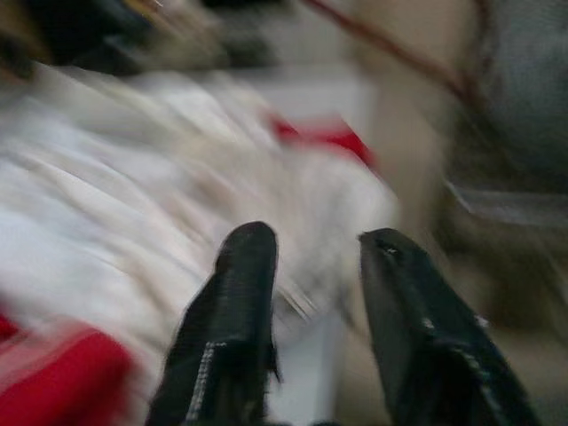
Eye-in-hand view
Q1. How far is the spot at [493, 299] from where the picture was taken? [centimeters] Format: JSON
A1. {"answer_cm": 85.6}

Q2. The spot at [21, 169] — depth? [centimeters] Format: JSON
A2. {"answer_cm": 28.8}

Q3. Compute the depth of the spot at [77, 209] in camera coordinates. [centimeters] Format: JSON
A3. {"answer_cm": 26.8}

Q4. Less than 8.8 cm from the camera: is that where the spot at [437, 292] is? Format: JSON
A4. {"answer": true}

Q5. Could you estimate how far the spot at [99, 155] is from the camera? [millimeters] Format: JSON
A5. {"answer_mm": 313}

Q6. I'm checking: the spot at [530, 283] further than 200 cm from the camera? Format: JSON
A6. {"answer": false}

